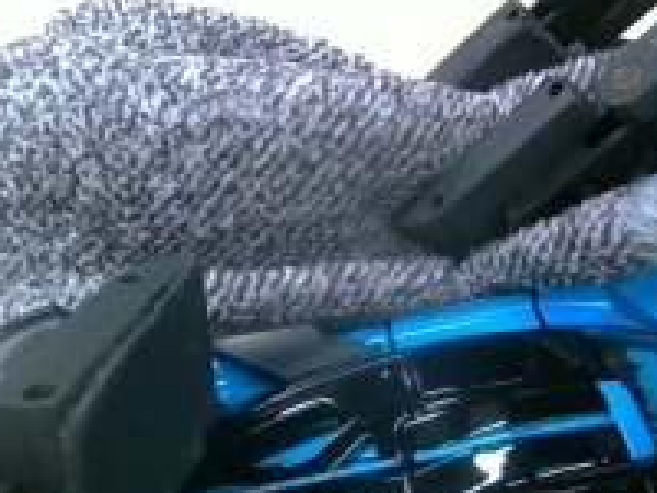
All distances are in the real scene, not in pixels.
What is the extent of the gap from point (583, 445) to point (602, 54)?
63 millimetres

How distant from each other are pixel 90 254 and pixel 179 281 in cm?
2.8

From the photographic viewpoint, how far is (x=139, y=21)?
0.133m

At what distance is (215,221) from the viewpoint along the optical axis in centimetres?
11.9

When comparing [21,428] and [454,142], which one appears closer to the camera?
[21,428]

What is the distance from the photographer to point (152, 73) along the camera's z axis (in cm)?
11.7

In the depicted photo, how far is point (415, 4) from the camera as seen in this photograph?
222 millimetres

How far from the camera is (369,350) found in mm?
106

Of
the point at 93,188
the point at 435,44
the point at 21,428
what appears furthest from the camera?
the point at 435,44

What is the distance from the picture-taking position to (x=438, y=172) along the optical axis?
0.398ft

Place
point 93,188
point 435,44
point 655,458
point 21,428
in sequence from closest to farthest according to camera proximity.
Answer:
point 21,428 < point 655,458 < point 93,188 < point 435,44

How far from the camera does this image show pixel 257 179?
117 millimetres

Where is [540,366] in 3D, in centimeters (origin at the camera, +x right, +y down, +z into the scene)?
(3.2, 1.8, 10.3)

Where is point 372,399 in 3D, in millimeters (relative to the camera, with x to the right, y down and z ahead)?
(6, 21, 100)

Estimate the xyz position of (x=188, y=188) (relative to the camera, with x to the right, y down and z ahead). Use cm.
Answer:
(-2.2, -0.9, 11.7)

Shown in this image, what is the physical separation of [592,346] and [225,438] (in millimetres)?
56

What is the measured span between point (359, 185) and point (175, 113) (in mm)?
31

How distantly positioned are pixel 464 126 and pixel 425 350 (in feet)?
0.128

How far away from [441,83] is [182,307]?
0.203ft

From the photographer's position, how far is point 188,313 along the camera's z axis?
0.285 ft

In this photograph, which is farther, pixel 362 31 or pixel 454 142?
pixel 362 31

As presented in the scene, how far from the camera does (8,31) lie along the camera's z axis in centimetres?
21.5
